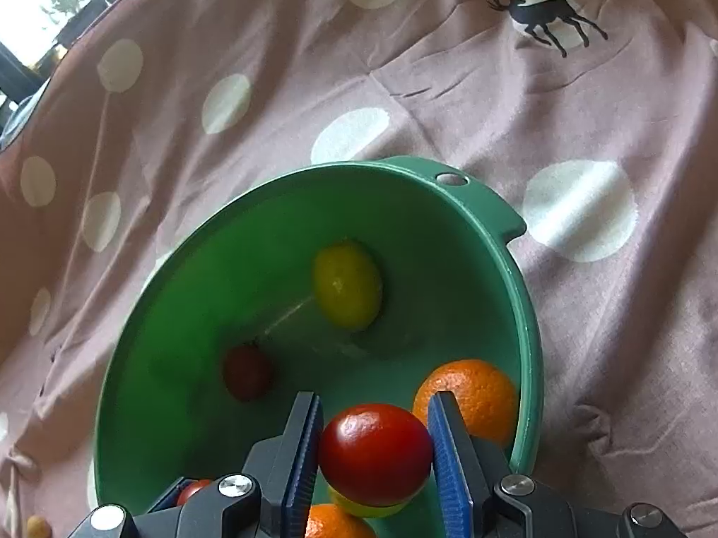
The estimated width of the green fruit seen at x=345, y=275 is 3.5 cm.
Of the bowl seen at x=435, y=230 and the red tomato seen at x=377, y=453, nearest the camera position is the red tomato.
